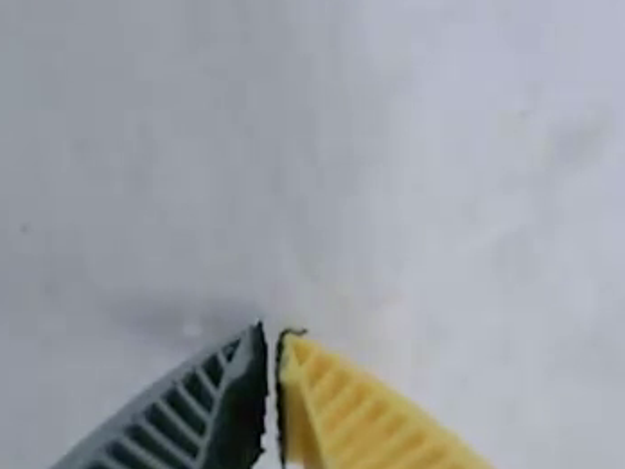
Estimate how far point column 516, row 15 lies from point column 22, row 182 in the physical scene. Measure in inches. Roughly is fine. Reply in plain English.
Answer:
The distance of point column 22, row 182 from point column 516, row 15 is about 3 inches.
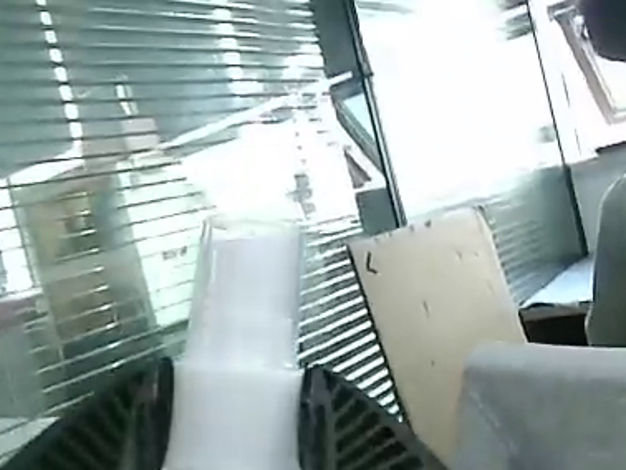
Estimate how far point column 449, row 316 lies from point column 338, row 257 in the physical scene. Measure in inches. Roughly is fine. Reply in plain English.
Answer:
The distance of point column 338, row 257 from point column 449, row 316 is about 10 inches.
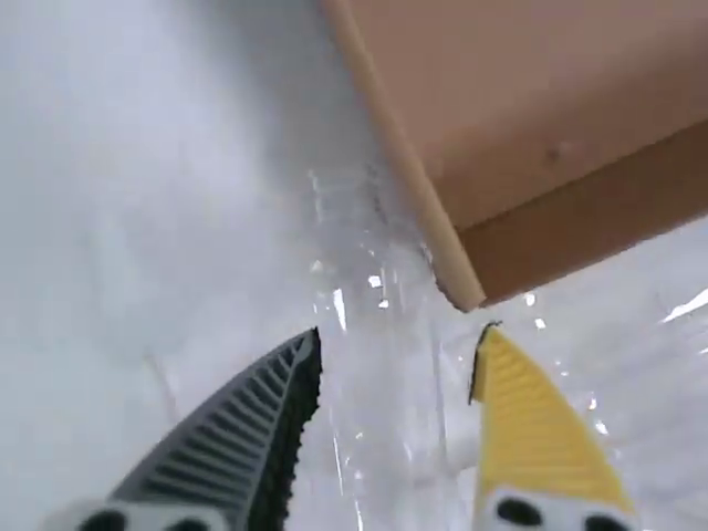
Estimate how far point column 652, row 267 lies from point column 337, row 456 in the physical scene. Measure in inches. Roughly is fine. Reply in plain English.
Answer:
The distance of point column 337, row 456 from point column 652, row 267 is about 5 inches.
